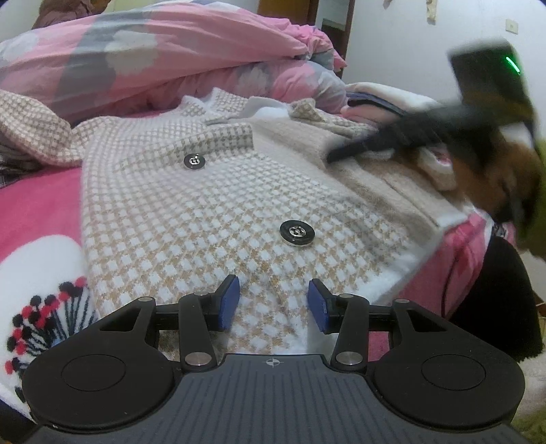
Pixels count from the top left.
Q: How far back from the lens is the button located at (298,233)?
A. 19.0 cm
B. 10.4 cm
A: A
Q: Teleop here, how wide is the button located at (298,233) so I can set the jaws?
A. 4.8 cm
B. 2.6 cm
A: B
